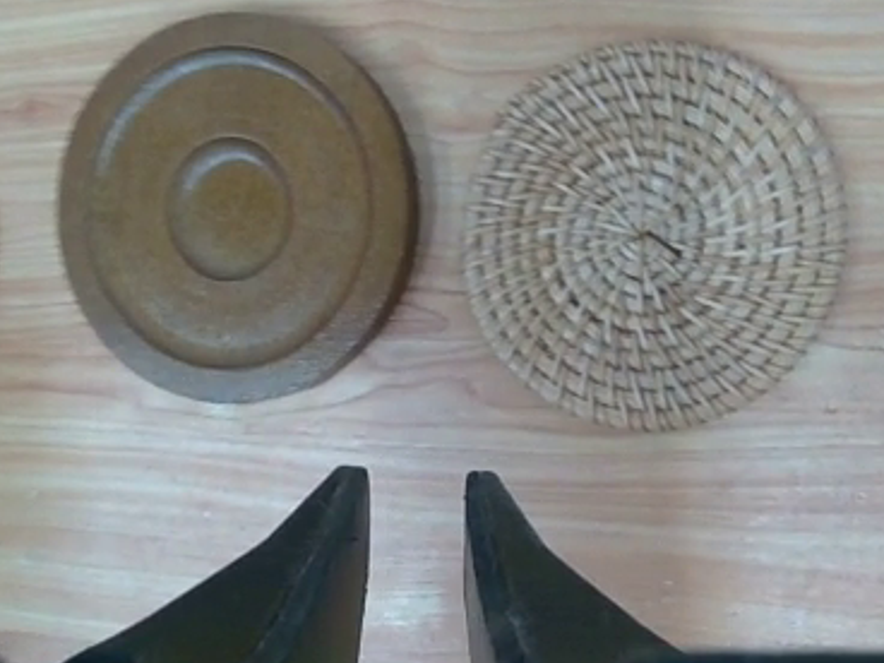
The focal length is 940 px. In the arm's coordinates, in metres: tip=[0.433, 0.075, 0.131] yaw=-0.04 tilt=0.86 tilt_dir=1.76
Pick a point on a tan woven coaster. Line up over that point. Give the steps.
Tan woven coaster: at (656, 219)
Spot straight below the gripper: (535, 428)
Gap right in the picture ≈ 0.033 m
Gap up in the picture ≈ 0.055 m
Picture right, in the arm's axes = (cos(yaw), sin(yaw)) = (cos(-0.04), sin(-0.04)) = (0.999, -0.040)
Picture up, in the arm's axes = (-sin(yaw), cos(yaw)) = (0.040, 0.999)
Move = gap right × picture right + gap up × picture up = 0.033 × (0.999, -0.040) + 0.055 × (0.040, 0.999) = (0.035, 0.054) m
Goal = tip + move = (0.433, 0.075) + (0.035, 0.054) = (0.468, 0.129) m
Distance to move = √(0.035² + 0.054²) = 0.064 m
Lined up before the move (within 0.02 m)? 0.064 ≥ 0.02, so no
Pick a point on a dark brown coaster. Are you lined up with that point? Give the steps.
Dark brown coaster: at (239, 207)
Spot straight below the gripper: (535, 428)
Gap right in the picture ≈ -0.083 m
Gap up in the picture ≈ 0.061 m
Picture right, in the arm's axes = (cos(yaw), sin(yaw)) = (cos(-0.04), sin(-0.04)) = (0.999, -0.040)
Picture up, in the arm's axes = (-sin(yaw), cos(yaw)) = (0.040, 0.999)
Move = gap right × picture right + gap up × picture up = -0.083 × (0.999, -0.040) + 0.061 × (0.040, 0.999) = (-0.080, 0.064) m
Goal = tip + move = (0.433, 0.075) + (-0.080, 0.064) = (0.353, 0.139) m
Distance to move = √((-0.080)² + 0.064²) = 0.102 m
Lined up (within 0.02 m)? 0.102 ≥ 0.02, so no
